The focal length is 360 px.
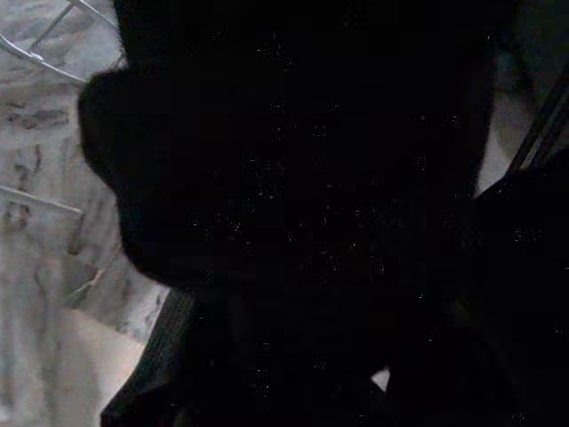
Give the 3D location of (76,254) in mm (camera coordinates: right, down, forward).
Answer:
(-455, 98, 783)

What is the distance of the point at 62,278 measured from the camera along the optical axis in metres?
0.763

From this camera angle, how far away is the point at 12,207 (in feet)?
2.726

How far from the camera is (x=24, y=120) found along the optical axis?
3.052ft

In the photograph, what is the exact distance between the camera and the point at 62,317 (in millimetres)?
731

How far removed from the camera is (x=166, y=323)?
0.066m

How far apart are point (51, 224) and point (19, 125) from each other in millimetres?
315

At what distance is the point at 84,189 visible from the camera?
0.846m

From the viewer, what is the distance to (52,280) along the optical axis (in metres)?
0.762

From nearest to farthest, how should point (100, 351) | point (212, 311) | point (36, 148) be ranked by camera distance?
1. point (212, 311)
2. point (100, 351)
3. point (36, 148)

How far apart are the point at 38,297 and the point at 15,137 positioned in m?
0.435

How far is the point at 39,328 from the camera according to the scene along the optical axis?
72.3cm

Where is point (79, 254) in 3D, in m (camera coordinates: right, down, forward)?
(-0.447, 0.098, 0.783)

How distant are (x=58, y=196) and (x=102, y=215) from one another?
0.415 feet

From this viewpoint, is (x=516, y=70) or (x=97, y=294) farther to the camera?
(x=516, y=70)

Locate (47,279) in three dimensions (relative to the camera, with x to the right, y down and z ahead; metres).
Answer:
(-0.504, 0.148, 0.763)

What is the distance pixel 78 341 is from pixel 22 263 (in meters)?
0.225

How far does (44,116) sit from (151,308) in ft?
1.979

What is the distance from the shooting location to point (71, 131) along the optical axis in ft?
2.994

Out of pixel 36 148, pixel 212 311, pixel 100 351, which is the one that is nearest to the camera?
pixel 212 311

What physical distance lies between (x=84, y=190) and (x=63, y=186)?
0.184 feet

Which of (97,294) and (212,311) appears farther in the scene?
(97,294)

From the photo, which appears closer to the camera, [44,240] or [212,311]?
[212,311]
